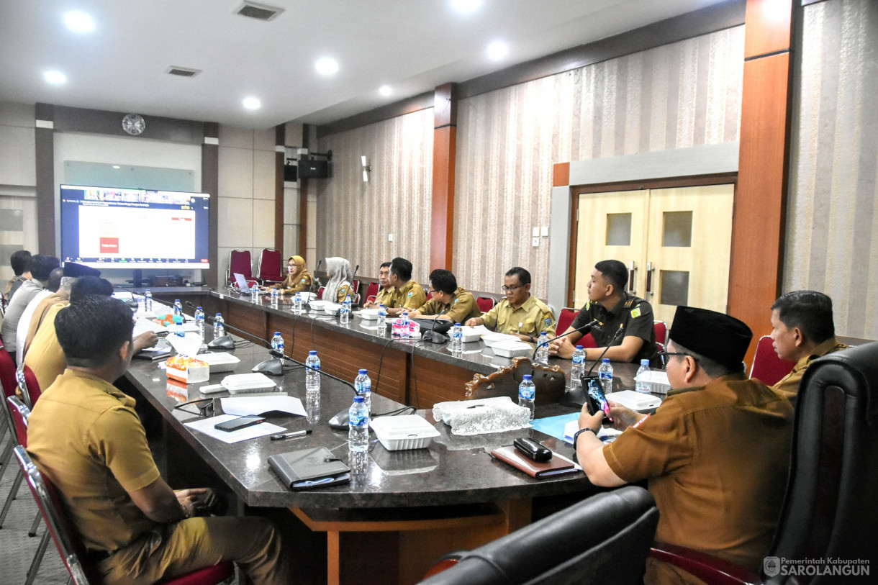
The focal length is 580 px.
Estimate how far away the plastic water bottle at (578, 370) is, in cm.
284.9
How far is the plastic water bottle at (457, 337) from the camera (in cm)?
346.9
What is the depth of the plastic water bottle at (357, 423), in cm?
171.5
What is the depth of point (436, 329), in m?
3.598
